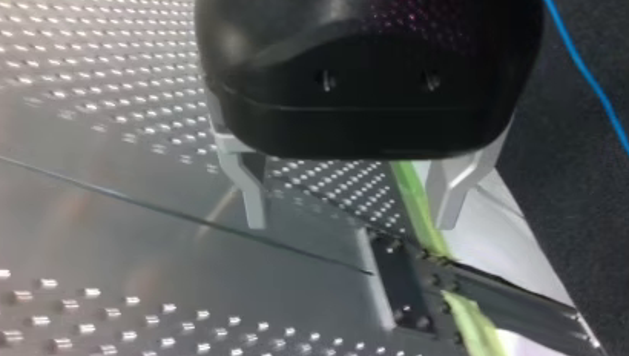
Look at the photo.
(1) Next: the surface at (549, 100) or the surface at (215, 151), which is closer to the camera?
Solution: surface at (215, 151)
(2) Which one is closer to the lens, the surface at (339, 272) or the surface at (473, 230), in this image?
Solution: surface at (339, 272)
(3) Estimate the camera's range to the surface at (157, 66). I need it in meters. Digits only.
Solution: 0.396
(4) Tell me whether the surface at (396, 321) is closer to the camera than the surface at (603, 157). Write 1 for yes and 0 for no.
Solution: 1
